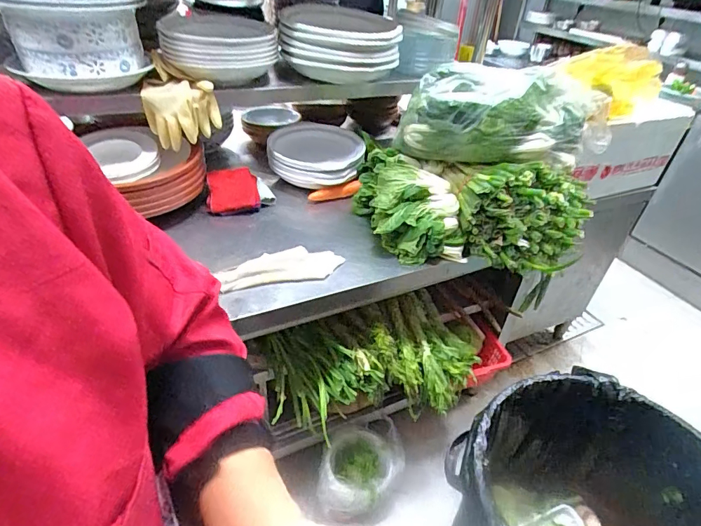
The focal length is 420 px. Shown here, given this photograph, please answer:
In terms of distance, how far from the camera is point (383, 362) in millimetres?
1078

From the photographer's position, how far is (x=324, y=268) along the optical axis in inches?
40.58

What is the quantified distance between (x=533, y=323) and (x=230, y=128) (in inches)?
58.46

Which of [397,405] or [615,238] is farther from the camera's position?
[615,238]

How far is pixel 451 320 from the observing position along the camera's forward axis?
1.42m

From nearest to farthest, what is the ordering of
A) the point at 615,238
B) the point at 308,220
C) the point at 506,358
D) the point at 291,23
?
the point at 291,23
the point at 308,220
the point at 506,358
the point at 615,238

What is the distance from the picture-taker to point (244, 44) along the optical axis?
1009 millimetres

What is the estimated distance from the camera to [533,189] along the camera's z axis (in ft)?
3.30

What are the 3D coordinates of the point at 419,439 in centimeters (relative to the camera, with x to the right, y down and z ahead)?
(25.5, 65.1, 155.1)

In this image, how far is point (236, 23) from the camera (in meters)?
1.15

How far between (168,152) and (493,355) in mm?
1212

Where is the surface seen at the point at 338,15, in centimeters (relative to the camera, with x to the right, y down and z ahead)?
(-3.2, -67.5, 114.7)

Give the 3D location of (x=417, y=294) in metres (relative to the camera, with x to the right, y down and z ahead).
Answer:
(0.207, 0.098, 1.297)

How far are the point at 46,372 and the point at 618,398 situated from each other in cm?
98.8

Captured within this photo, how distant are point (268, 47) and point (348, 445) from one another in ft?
3.77

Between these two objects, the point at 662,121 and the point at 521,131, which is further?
the point at 662,121

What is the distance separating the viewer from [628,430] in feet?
2.87

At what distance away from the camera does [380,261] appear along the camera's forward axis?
41.64 inches

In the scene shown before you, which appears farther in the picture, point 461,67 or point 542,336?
point 542,336

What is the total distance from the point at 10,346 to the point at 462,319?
136.4 cm

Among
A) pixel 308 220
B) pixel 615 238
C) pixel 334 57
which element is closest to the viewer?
pixel 334 57

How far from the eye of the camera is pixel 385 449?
4.297 ft

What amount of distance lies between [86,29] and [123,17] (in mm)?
88
